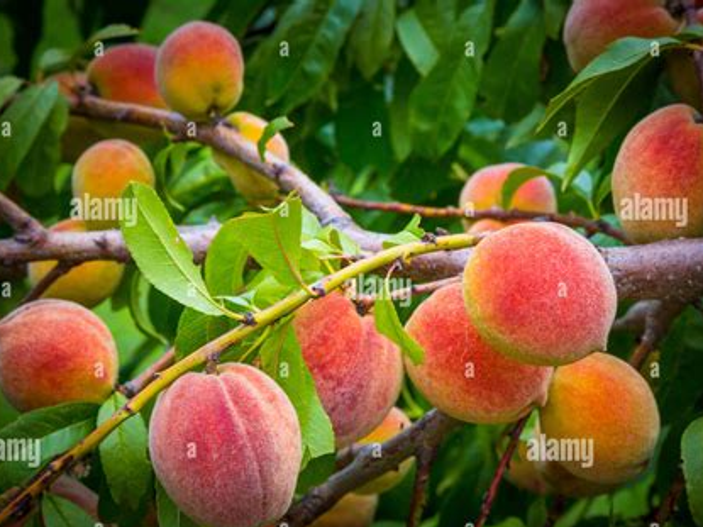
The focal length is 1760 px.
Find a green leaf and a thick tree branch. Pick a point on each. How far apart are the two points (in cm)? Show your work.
Green leaf: at (298, 390), depth ≈ 77.0 cm
Thick tree branch: at (339, 490), depth ≈ 94.4 cm
Offset across the image ≈ 6.2 cm
Depth offset = 94.4 − 77.0 = 17.4 cm
Distance = √(offset across the image² + depth offset²) = √(6.2² + 17.4²) = 18.5 cm
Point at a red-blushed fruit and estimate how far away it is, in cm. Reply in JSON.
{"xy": [227, 448], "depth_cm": 73.4}
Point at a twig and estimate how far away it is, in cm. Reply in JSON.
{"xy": [485, 214], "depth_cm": 97.1}
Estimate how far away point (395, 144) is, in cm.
119.4
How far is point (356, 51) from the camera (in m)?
1.15
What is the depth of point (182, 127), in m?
1.04
